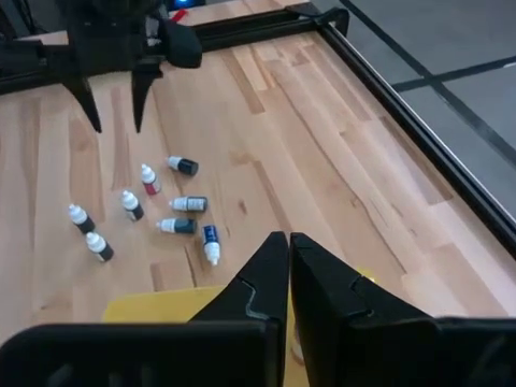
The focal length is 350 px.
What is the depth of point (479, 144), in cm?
168.9
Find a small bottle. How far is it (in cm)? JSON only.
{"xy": [129, 200], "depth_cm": 42.2}
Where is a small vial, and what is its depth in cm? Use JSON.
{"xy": [182, 165], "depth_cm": 48.0}
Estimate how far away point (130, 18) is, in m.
0.305
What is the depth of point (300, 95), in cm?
59.4
